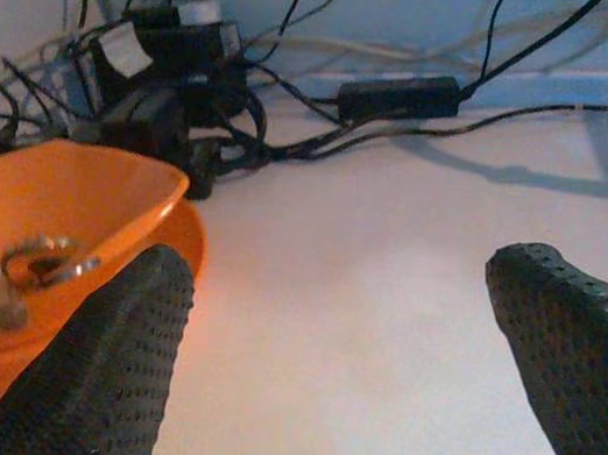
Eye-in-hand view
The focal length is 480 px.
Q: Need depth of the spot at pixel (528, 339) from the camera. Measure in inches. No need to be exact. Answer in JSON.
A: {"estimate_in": 3}
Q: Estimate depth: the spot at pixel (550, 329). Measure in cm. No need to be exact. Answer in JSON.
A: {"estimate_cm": 8}
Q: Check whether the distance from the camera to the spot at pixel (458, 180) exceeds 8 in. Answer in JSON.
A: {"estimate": true}
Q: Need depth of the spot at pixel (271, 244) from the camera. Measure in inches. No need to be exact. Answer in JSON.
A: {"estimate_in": 13}
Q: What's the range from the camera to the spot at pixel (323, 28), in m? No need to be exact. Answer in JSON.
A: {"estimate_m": 0.56}
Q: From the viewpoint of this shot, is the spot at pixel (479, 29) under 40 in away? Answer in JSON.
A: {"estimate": true}
